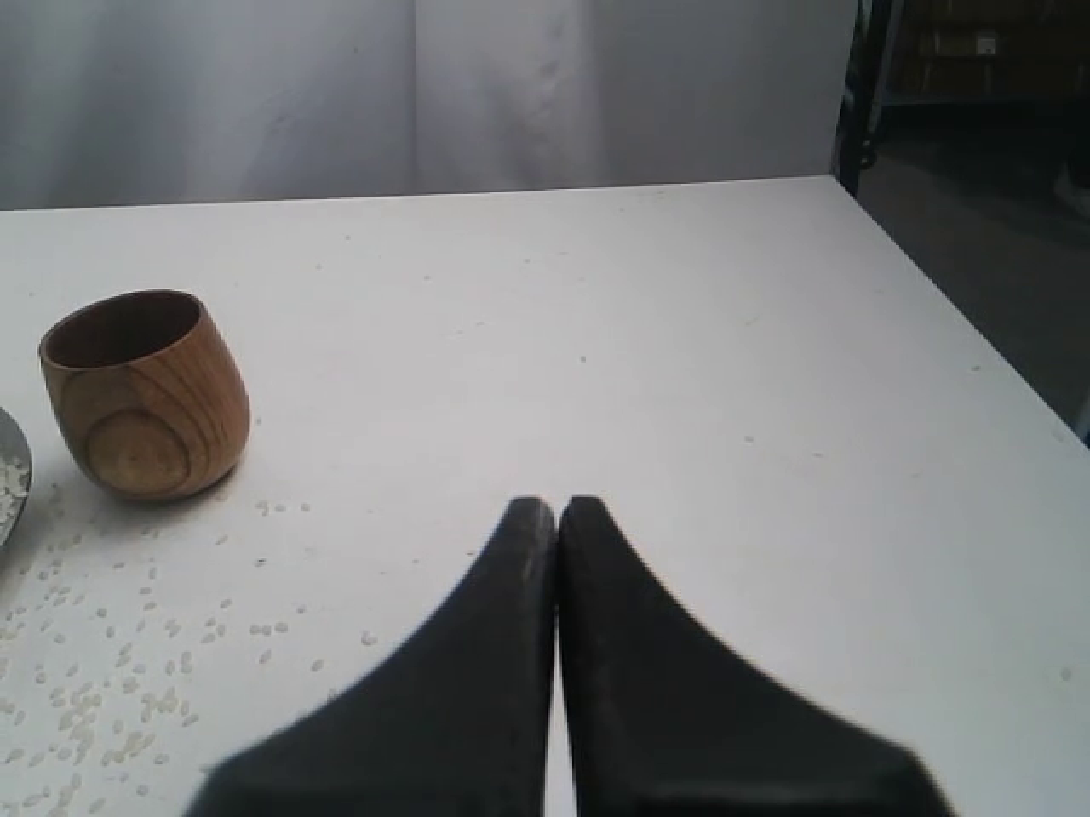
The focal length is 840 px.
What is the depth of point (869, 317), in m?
0.541
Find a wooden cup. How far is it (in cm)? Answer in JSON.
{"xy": [147, 395], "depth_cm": 34.4}
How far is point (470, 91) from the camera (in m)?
0.802
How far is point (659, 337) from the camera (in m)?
0.519
